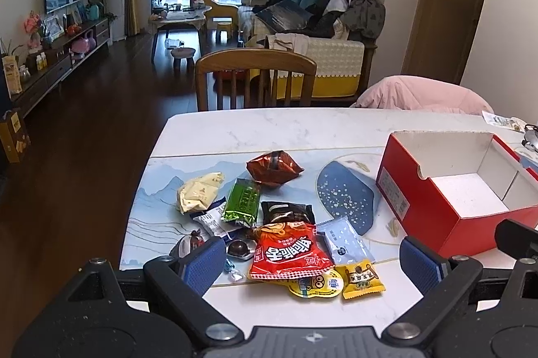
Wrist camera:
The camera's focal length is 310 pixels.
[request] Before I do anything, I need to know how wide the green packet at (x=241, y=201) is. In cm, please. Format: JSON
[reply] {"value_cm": 4.9}
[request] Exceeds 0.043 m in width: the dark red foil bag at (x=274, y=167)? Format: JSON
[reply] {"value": true}
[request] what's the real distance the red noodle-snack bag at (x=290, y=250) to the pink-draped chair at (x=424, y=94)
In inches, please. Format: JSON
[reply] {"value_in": 33.7}
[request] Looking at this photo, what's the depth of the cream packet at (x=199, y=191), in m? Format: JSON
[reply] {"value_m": 0.419}
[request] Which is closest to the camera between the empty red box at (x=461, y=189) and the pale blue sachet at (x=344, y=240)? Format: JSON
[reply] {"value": "pale blue sachet"}
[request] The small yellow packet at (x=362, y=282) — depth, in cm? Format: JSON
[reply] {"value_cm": 37.1}
